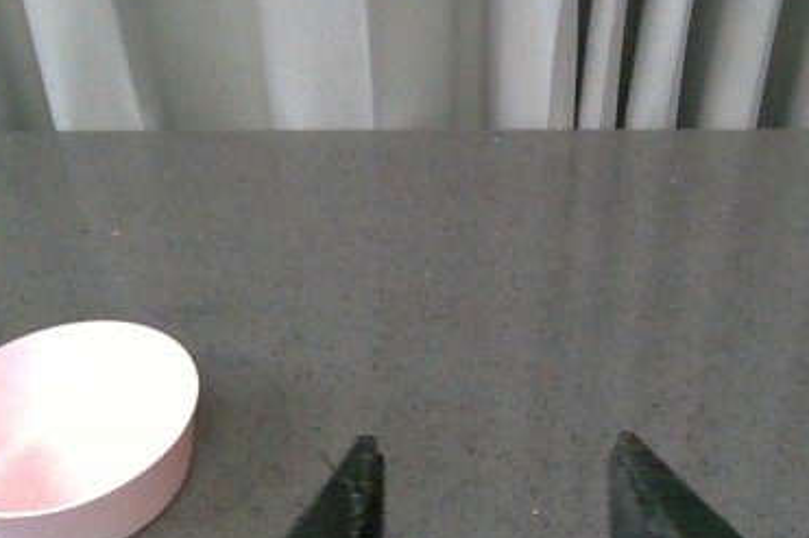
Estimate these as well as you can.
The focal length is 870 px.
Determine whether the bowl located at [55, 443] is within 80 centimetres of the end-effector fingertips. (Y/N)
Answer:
Y
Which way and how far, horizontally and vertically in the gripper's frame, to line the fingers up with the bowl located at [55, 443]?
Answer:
18.6 centimetres left, 21.2 centimetres down
